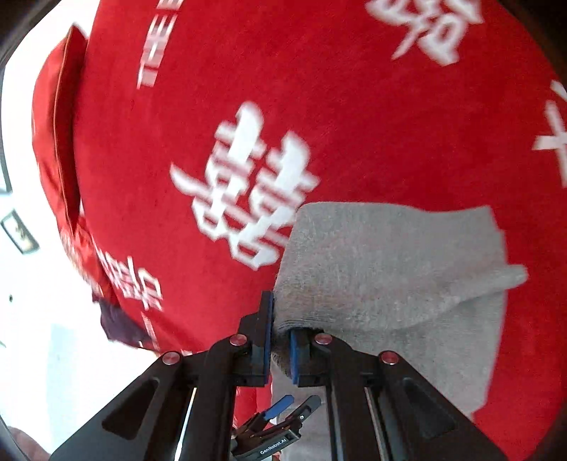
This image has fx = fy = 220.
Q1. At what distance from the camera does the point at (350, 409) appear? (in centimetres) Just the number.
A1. 4

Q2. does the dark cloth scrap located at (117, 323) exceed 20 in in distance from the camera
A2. yes

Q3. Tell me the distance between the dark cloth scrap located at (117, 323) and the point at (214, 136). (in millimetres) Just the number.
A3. 866

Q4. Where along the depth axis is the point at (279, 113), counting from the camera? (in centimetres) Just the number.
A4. 22

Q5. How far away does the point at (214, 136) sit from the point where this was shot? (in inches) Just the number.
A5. 10

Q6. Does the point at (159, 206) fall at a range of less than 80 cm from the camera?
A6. yes

